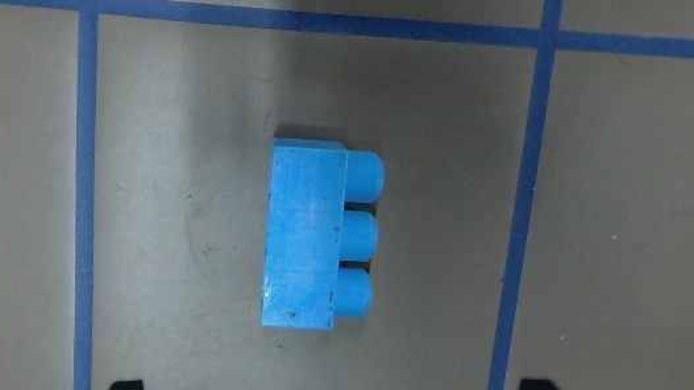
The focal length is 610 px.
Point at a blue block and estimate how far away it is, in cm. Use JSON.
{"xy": [318, 249], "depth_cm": 31.0}
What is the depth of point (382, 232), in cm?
34.2
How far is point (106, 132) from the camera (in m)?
0.325
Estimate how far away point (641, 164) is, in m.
0.339
